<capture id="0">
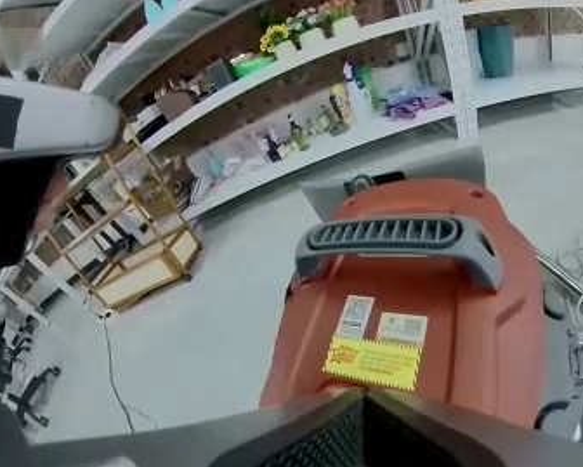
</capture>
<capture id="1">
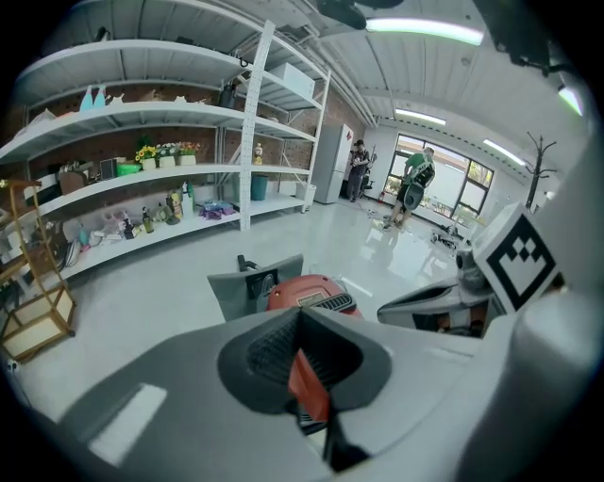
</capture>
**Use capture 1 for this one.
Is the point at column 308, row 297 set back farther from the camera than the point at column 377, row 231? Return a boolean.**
False

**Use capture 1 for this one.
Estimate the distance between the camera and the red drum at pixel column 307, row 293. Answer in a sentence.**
It's roughly 10.4 inches from the lens.

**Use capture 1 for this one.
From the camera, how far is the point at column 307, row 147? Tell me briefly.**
86.9 inches from the camera.

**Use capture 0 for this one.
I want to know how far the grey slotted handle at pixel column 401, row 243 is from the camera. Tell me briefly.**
Around 5.4 inches.

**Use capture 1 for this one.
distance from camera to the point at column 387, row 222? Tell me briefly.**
Approximately 91.6 inches.

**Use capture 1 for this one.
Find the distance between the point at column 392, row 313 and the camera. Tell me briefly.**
Maybe 5.1 inches.

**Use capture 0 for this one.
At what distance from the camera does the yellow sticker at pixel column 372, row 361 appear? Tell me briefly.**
About 5.1 inches from the camera.

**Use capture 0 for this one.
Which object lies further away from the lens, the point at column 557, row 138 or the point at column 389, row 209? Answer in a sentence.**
That would be the point at column 557, row 138.

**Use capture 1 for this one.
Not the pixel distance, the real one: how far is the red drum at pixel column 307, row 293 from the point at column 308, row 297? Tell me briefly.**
0.4 inches or so.

